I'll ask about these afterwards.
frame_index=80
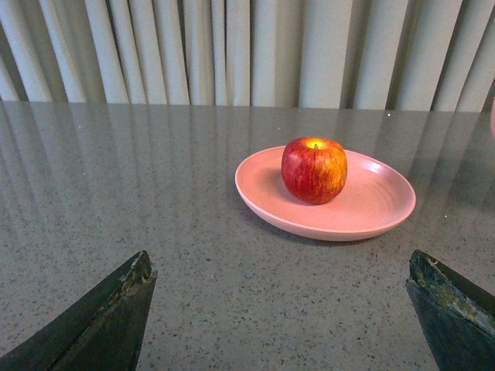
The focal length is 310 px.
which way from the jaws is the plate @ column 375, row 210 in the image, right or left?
right
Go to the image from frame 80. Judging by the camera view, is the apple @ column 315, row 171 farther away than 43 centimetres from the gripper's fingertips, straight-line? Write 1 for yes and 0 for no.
0
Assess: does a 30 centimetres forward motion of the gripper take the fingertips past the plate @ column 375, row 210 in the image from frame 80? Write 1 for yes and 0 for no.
1
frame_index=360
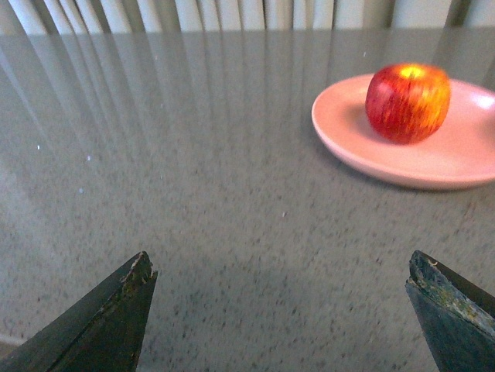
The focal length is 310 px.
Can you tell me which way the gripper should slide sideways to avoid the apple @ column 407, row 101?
left
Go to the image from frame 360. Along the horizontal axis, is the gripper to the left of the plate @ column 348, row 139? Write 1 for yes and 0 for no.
1
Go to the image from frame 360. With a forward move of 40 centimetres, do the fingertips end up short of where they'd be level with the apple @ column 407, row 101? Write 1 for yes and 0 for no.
0
